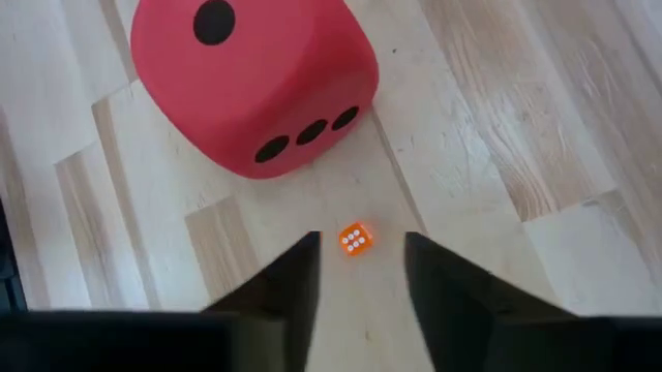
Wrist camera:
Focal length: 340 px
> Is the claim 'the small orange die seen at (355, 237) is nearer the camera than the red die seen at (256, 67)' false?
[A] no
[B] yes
B
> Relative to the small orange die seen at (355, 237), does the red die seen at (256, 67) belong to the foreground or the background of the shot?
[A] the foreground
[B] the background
A
